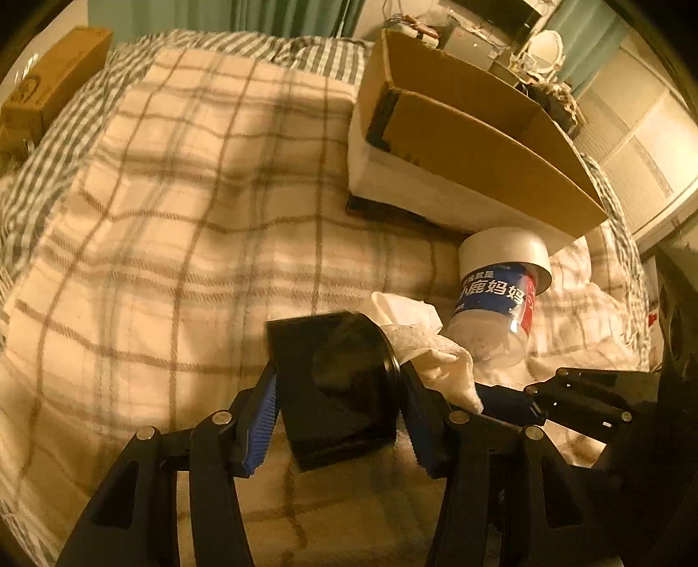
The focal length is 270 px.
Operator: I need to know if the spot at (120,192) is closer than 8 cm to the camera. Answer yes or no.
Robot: no
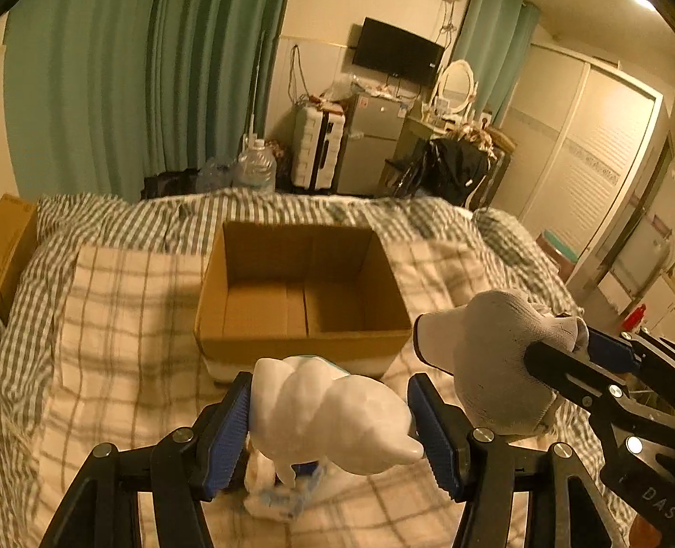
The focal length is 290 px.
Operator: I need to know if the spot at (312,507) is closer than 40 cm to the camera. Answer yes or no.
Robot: yes
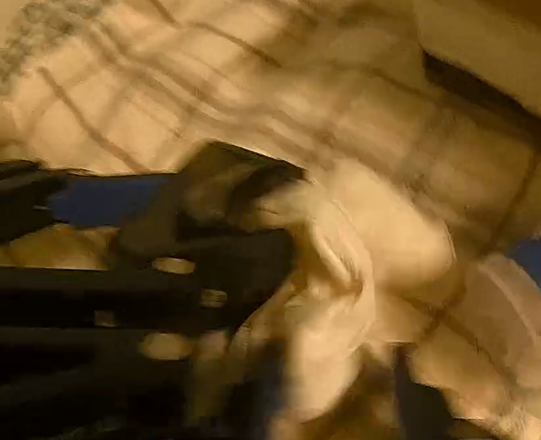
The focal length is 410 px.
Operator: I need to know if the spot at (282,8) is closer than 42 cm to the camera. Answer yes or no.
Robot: yes
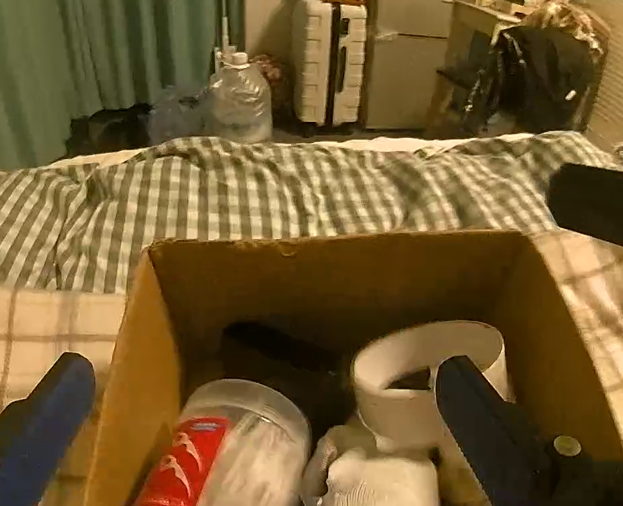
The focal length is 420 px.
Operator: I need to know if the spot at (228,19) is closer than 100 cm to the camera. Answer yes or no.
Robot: no
